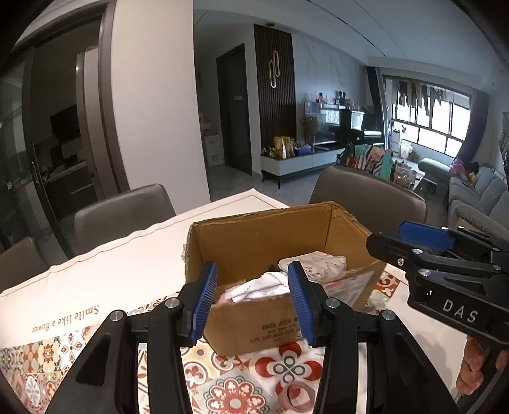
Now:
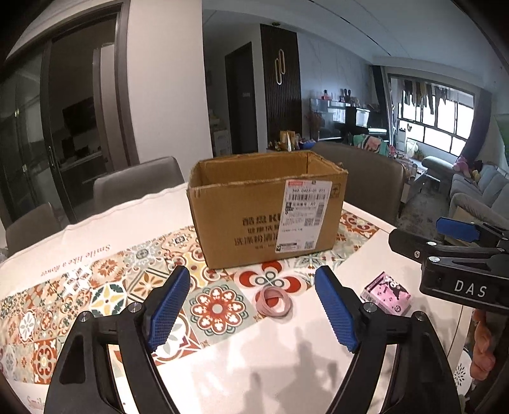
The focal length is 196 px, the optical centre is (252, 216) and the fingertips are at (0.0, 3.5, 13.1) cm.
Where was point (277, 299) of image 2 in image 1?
[299, 390]
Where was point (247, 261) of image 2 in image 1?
[263, 348]
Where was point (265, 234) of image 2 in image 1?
[286, 330]
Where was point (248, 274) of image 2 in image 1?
[264, 362]
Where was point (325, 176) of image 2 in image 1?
[367, 268]
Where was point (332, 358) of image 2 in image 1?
out of view
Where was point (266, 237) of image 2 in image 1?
[287, 331]
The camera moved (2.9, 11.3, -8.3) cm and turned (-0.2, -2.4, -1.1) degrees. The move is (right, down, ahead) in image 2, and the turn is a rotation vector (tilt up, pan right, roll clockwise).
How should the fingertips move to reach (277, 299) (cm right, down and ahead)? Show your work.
Match in image 1: (299, 390)
Lens distortion: too large to triangulate
Estimated depth ≈ 26.1 cm
Right of the camera ≈ 3.6 cm
Down from the camera ≈ 11.8 cm
Offset = (right, down, depth) - fingertips = (3.6, 11.8, 26.1) - (0.0, 3.5, 13.1) = (3.6, 8.3, 13.0) cm
Is that point where the fingertips would close? no
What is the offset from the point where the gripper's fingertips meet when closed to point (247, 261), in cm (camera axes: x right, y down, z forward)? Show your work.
Match in image 1: (263, 348)
Lens distortion: too large to triangulate
Estimated depth ≈ 31.5 cm
Right of the camera = (x - centre x) × depth / focal length = (247 - 252) × 31.5 / 196 = -0.8 cm
Down from the camera = (y - centre y) × depth / focal length = (261 - 216) × 31.5 / 196 = 7.2 cm
Offset = (right, down, depth) - fingertips = (-0.8, 7.2, 31.5) - (0.0, 3.5, 13.1) = (-0.8, 3.7, 18.4) cm
Is that point where the fingertips would close? no
